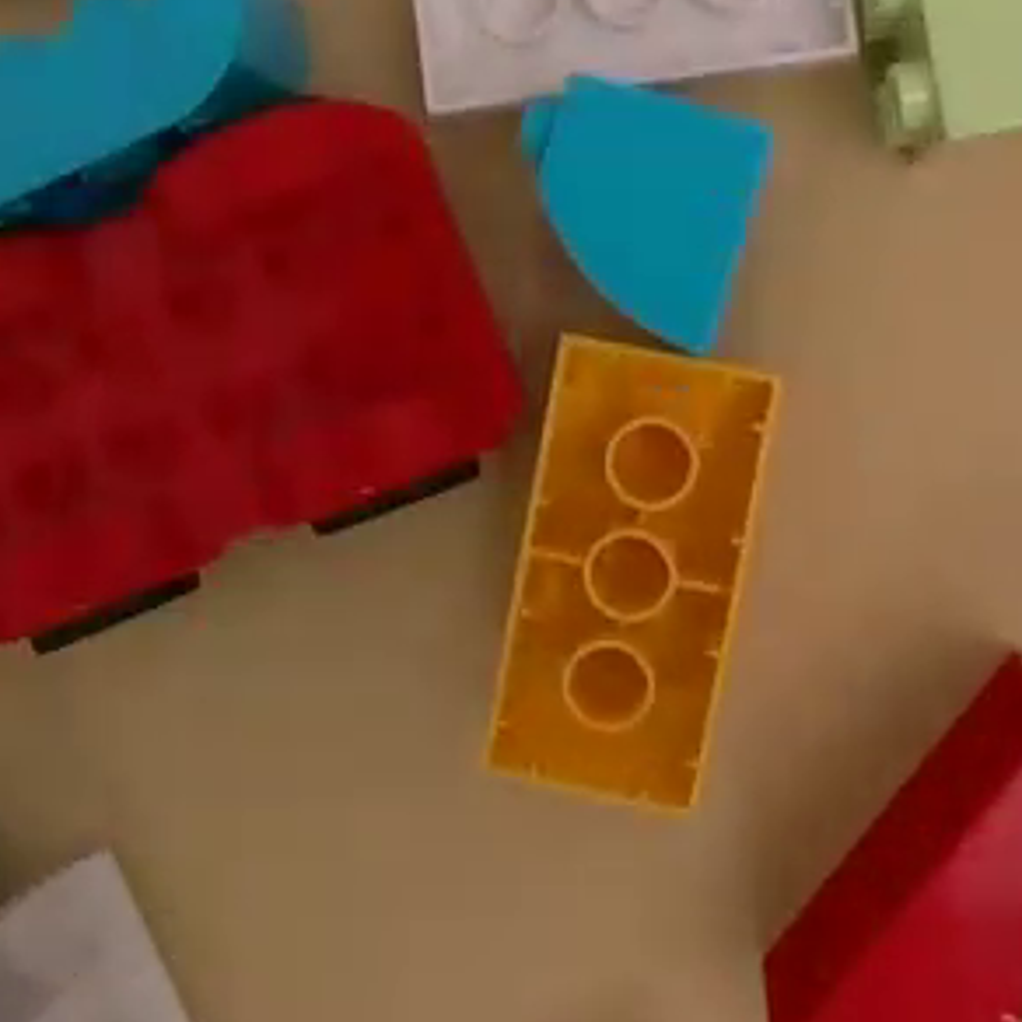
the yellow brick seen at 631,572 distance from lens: 0.20m
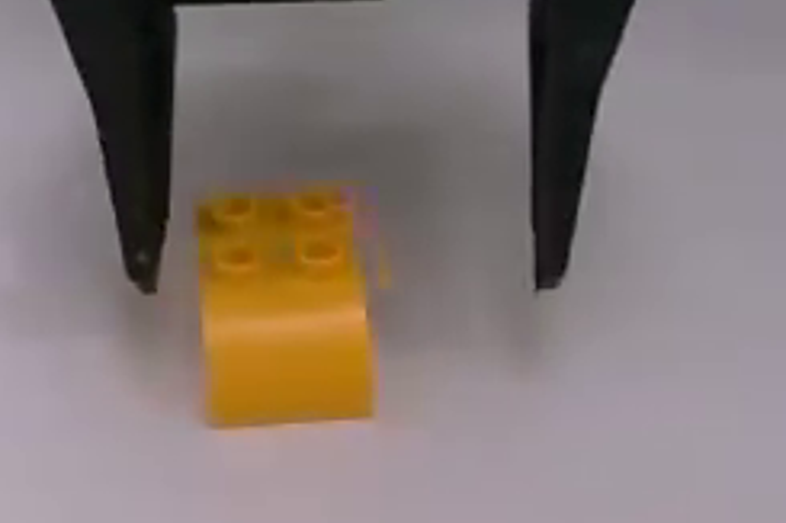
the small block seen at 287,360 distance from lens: 0.24m
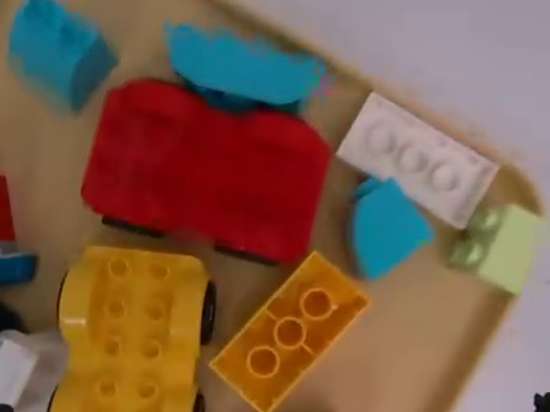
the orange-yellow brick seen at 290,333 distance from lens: 0.21m
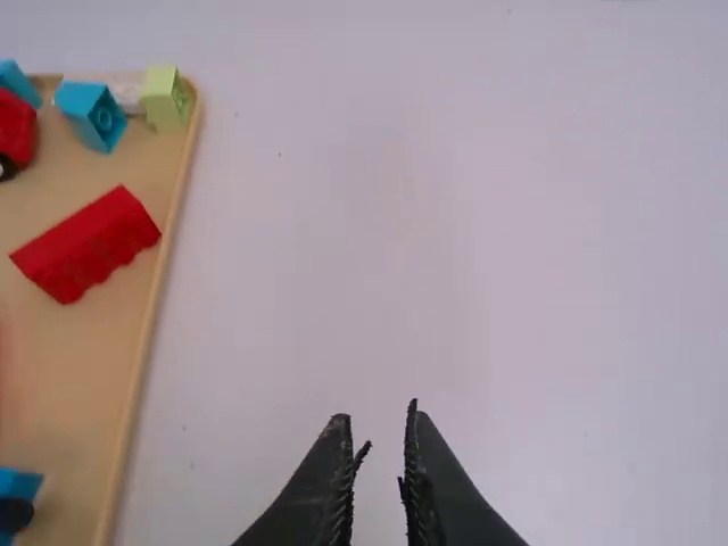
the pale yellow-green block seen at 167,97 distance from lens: 0.29m
